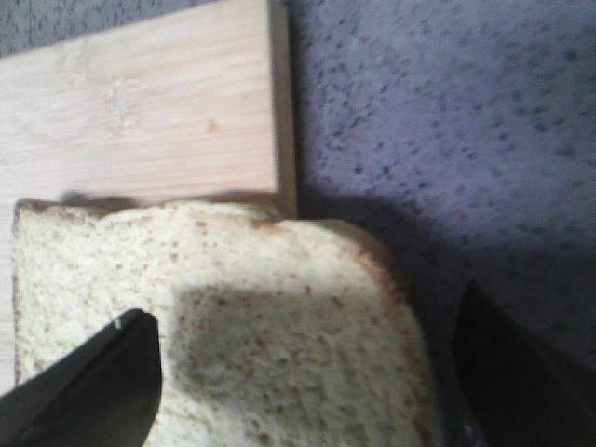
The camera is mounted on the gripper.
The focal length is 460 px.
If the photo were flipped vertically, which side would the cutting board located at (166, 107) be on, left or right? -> Left
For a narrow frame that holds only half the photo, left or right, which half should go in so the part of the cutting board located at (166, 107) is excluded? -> Right
